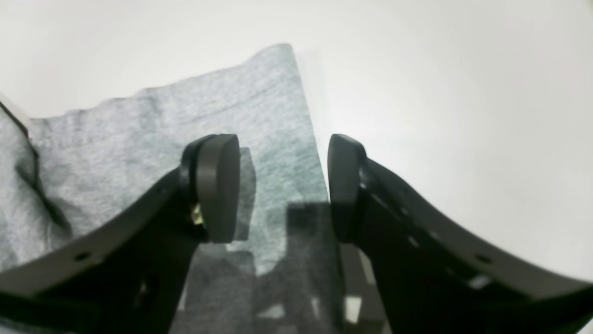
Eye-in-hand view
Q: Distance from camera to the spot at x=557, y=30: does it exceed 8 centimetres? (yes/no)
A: Yes
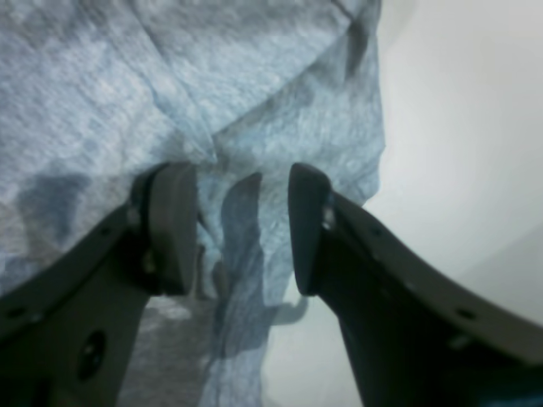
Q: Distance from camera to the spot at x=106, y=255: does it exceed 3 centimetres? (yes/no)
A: Yes
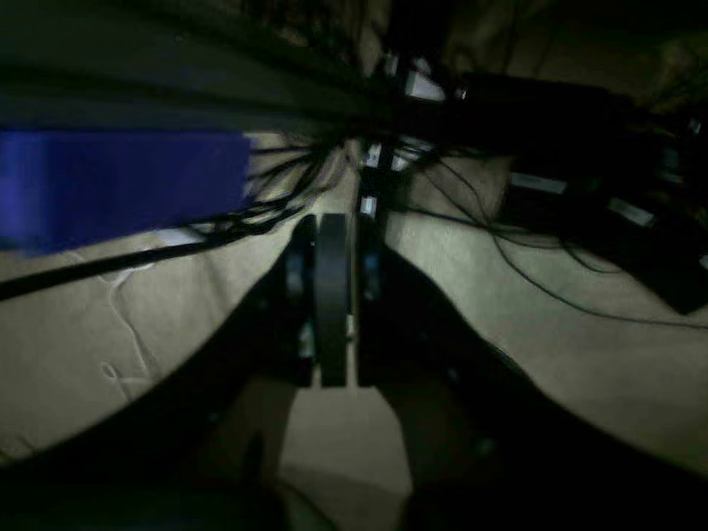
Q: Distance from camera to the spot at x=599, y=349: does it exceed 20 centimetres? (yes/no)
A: Yes
